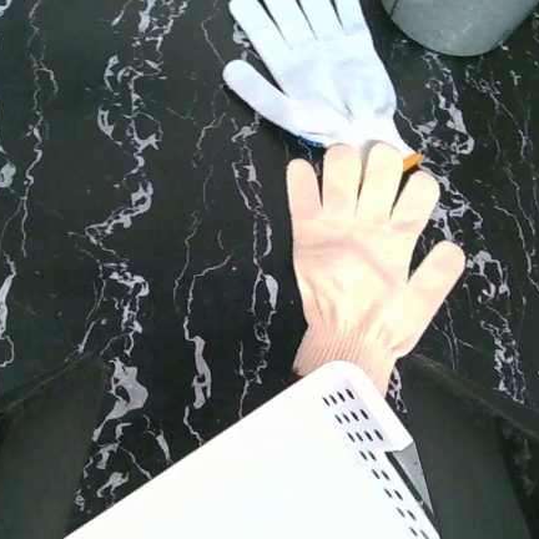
> What is the depth gap between the gripper fingertips and the grey bucket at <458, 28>, along the approach direction only? Answer in a sentence.
That'd be 38.3 cm.
> How close are the fingertips to the yellow glove at <369, 311>, distance-wise? Answer in a sentence.
I estimate 24.3 cm.
> If the end effector travels 50 cm straight along where it's pointed, does it stop short of the white glove at <336, 99>?
no
> What direction, left or right, puts the gripper in line with the white glove at <336, 99>? Tell me briefly.
Should be right.
> Can you see if the grey bucket is left of the fingertips?
no
